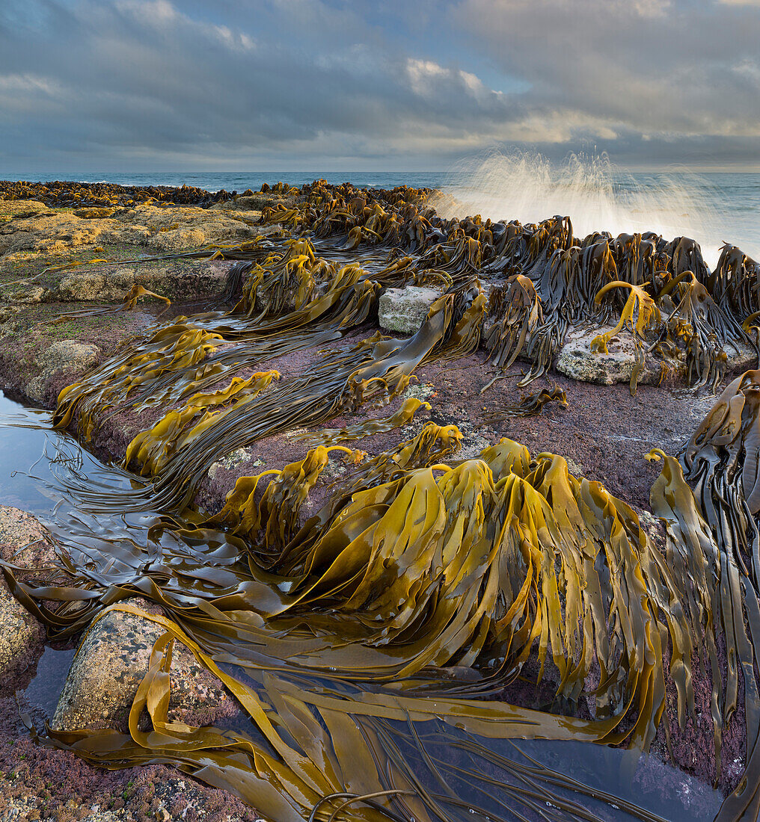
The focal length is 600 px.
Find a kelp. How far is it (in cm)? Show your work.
Location: (366, 425)
Edges: (292, 438), (431, 407)
Size in pixels = sqrt((431 - 292)^2 + (438 - 407)^2) = 142 px
Actual size ≈ 62.3 cm
Distance = focal length * actual size / size in pixels = 600 * 62.3 / 142 = 263.2 cm
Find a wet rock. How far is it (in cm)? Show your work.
Location: (124, 673)
Edges: (68, 673), (233, 698)
Size in pixels = sqrt((233 - 68)^2 + (698 - 673)^2) = 167 px
Actual size ≈ 43.8 cm
Distance = focal length * actual size / size in pixels = 600 * 43.8 / 167 = 157.4 cm
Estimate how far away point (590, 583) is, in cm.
179.0
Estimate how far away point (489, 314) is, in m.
3.465
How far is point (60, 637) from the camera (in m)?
1.805
